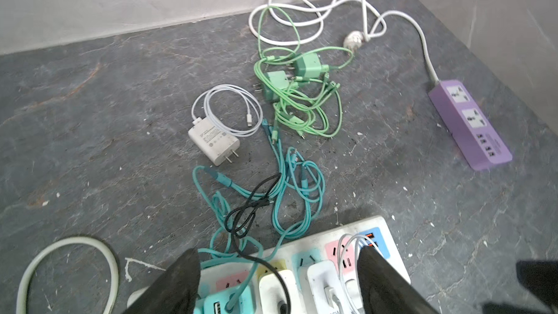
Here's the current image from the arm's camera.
Operator: If a laser dot intended for the white charger plug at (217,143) fell on the purple power strip, would the dot be off to the left or right of where it should be?
[A] right
[B] left
Robot: A
Operator: Wiping the photo from its left edge toward its right edge, which gets reached sooner, the white charger plug or the purple power strip?
[A] the purple power strip
[B] the white charger plug
Robot: B
